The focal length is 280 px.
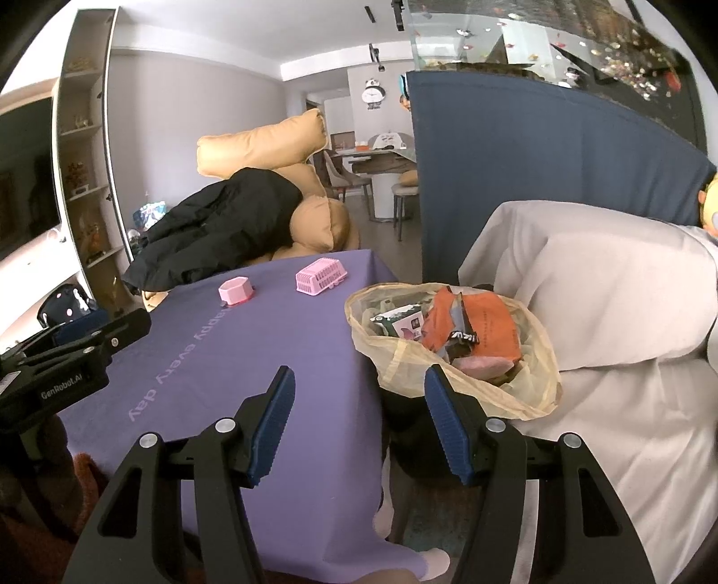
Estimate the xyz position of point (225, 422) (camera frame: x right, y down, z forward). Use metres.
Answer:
(-0.041, 0.037, 0.073)

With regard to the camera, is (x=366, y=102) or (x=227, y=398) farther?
(x=366, y=102)

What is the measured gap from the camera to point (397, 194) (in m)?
2.211

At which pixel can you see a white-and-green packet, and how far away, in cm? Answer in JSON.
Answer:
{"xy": [399, 320], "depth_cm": 37.1}

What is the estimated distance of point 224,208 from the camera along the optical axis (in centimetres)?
86.2

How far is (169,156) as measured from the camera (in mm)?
1851

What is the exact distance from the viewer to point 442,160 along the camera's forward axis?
0.465 metres

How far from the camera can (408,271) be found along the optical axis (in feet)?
6.170

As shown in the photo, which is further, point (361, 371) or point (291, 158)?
point (291, 158)

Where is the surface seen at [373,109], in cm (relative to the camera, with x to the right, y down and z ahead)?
(20.7, -301.7, 358.3)

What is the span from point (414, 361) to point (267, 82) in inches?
182.59

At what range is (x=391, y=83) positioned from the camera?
10.877 feet

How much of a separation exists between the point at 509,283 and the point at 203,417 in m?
0.440

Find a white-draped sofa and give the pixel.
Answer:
[619, 314]

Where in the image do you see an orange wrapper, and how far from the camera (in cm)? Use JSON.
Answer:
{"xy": [485, 327], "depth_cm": 32.0}

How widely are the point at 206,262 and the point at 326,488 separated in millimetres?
648

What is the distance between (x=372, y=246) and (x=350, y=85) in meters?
3.149

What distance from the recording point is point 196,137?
2123 mm

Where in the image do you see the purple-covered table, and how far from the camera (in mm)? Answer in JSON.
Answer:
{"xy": [251, 368], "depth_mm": 317}

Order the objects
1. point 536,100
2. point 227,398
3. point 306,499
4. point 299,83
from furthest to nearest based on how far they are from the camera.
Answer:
point 299,83 > point 536,100 > point 227,398 > point 306,499

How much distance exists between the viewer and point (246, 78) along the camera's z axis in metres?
2.607
